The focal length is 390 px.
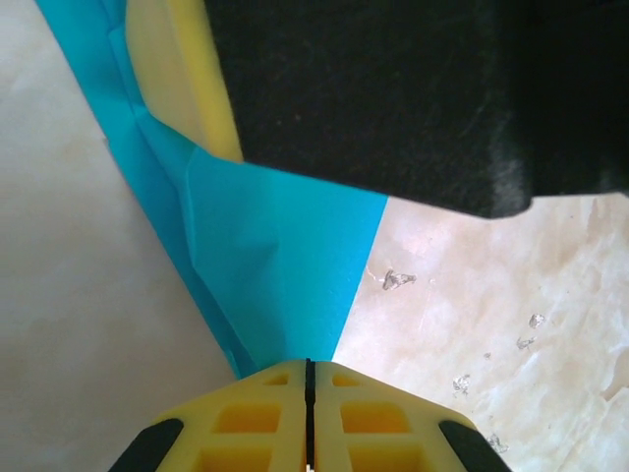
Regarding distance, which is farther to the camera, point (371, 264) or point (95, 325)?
point (371, 264)

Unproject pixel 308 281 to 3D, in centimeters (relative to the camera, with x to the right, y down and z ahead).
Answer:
(0.0, 1.1, 10.2)

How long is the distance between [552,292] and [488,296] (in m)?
0.043

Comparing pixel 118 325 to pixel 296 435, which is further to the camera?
pixel 118 325

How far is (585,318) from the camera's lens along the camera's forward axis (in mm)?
180

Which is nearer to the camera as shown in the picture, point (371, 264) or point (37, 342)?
point (37, 342)

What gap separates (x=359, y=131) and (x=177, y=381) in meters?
0.076

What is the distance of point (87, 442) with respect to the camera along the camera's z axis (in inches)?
3.30

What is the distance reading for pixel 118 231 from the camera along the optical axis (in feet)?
0.265

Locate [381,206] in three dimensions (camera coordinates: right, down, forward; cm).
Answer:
(2.1, -1.0, 11.1)

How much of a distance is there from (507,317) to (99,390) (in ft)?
0.461

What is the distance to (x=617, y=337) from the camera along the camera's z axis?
199 mm

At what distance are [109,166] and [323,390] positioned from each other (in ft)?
0.203

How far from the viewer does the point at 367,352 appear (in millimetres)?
118

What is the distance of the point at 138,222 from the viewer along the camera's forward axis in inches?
3.24

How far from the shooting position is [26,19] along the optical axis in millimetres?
69

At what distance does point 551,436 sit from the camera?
181mm
